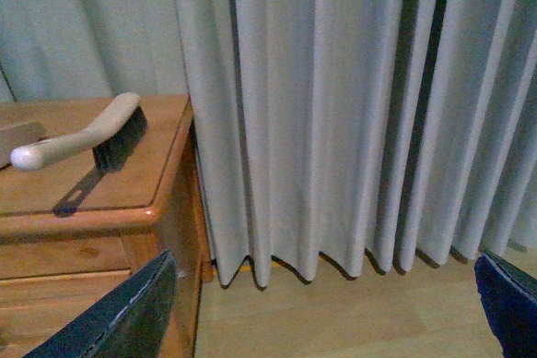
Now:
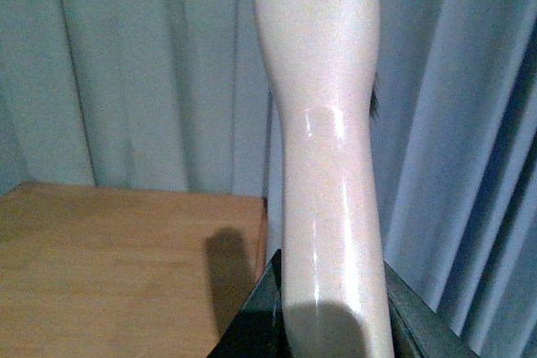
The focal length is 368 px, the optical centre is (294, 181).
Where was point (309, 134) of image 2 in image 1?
out of view
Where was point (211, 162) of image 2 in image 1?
[129, 62]
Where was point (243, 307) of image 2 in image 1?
on the gripper
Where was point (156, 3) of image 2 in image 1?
out of view
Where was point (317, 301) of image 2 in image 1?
out of view
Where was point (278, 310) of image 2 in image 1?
on the gripper
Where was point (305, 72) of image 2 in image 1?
out of view
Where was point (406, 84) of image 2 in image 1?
out of view
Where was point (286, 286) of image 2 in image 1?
moved
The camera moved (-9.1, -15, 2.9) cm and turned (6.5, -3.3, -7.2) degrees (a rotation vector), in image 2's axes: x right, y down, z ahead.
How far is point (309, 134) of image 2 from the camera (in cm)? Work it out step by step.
Match in image 1: out of view, so can't triangulate
Depth ~ 8.7 cm
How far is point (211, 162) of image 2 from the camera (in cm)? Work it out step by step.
Match in image 1: (129, 62)
Lens distortion: small
Without the rotation = (129, 62) rotated by (-6.5, 3.3, 7.2) degrees = (171, 91)
Disparity in y = 91 - 162 = -71 px
Pixels from centre = 91 - 181 = -90 px
Depth = (focal length * move down - pixels from centre * move ahead) / disparity = (368 * (-15) - (-90) * 2.9) / (-71) = (-5520 - (-261)) / (-71) = -5259 / (-71) = 74.1 cm
